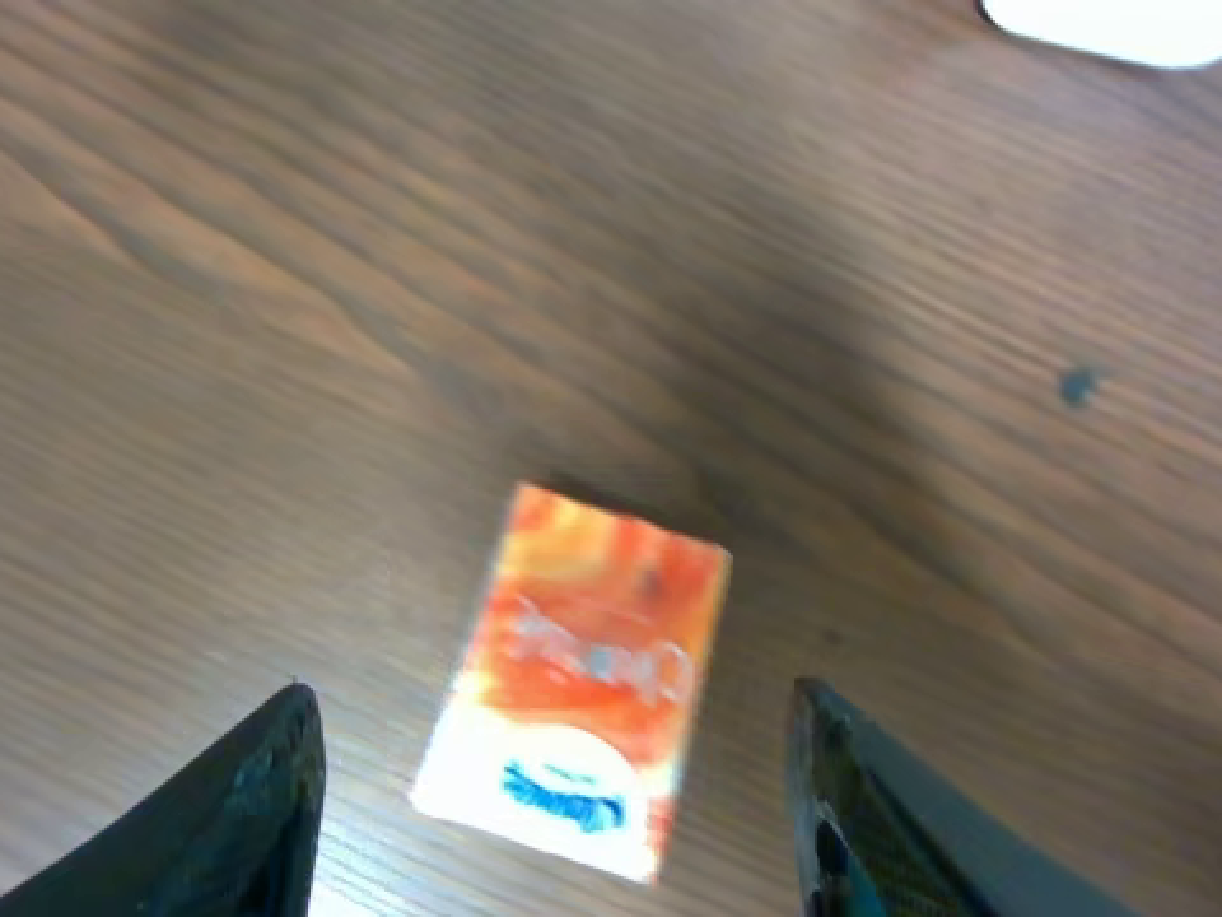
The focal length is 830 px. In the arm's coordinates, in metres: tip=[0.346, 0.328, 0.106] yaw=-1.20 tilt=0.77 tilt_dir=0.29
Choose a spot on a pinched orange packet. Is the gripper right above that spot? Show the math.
Pinched orange packet: pixel (553, 767)
Where the gripper would land: (510, 753)
Gap right in the picture ≈ 0.010 m
Gap up in the picture ≈ -0.003 m
Picture right, in the arm's axes = (cos(yaw), sin(yaw)) = (cos(-1.20), sin(-1.20)) = (0.362, -0.932)
Picture up, in the arm's axes = (-sin(yaw), cos(yaw)) = (0.932, 0.362)
Move = gap right × picture right + gap up × picture up = 0.010 × (0.362, -0.932) + (-0.003) × (0.932, 0.362) = (0.001, -0.010) m
Target = tip + move = (0.346, 0.328) + (0.001, -0.010) = (0.347, 0.318) m
Distance to move = √(0.001² + (-0.010)²) = 0.010 m
Lined up (within 0.02 m)? 0.010 < 0.02, so yes
